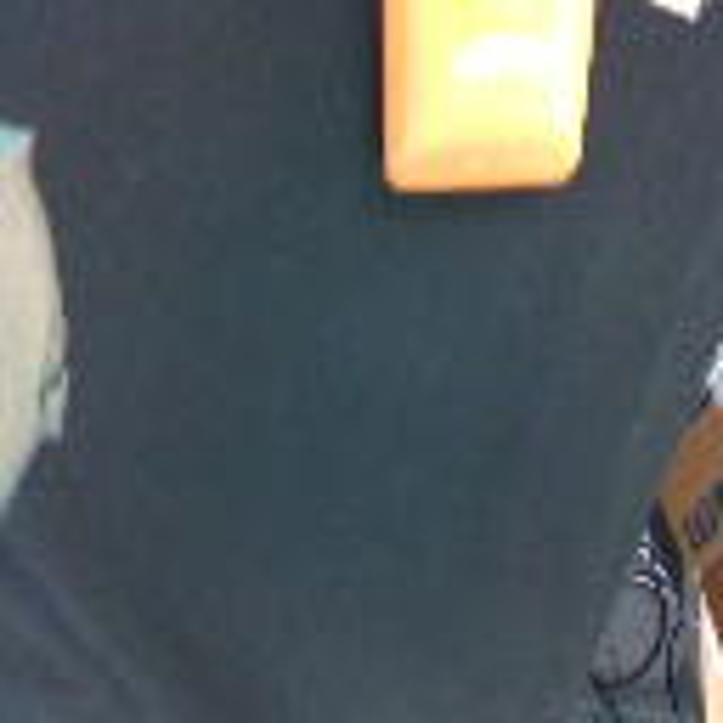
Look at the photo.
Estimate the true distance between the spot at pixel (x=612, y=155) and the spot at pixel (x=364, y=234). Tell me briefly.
~6.1 centimetres
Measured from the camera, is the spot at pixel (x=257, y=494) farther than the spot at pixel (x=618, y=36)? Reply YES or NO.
YES
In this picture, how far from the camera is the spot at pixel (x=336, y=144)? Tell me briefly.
16.6 centimetres or so.
